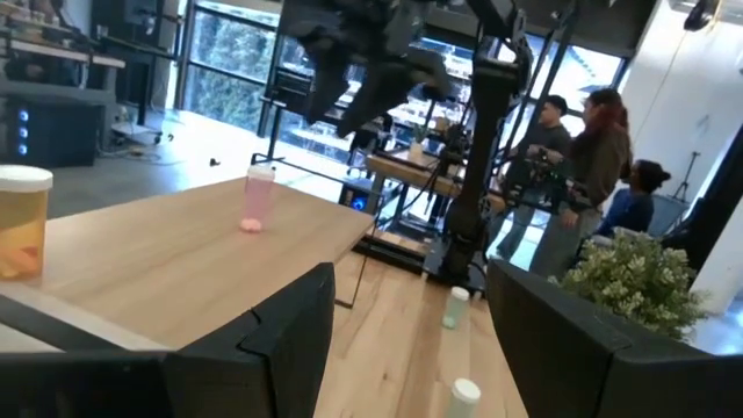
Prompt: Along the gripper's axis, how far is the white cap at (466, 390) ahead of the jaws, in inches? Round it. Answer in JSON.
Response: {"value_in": 7}

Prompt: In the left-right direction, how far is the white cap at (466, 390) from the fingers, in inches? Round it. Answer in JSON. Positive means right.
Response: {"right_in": 3}

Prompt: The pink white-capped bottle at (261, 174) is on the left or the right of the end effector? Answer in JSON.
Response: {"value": "left"}

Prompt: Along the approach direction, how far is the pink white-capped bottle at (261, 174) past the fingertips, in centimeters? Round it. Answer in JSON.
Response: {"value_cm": 24}

